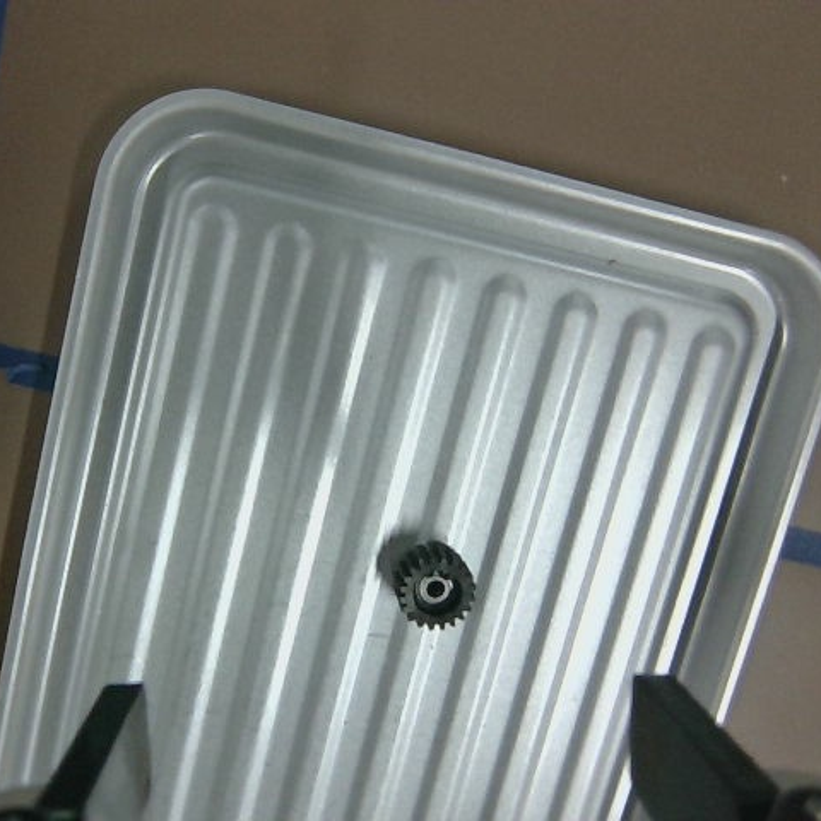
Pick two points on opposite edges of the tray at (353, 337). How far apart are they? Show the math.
Actual span: about 20.0 cm
Edge pixels: (49, 430), (771, 570)
Span in the image = sqrt((771 - 49)^2 + (570 - 430)^2) = 735 px
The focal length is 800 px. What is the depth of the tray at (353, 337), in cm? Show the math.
Distance = focal length * actual span / span in the image = 800 * 20.0 / 735 = 21.8 cm
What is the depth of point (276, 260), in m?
0.212
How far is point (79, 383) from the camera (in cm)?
20.8
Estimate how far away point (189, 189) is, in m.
0.208
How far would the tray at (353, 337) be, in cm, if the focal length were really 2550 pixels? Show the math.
Distance = focal length * actual span / span in the image = 2550 * 20.0 / 735 = 69.4 cm
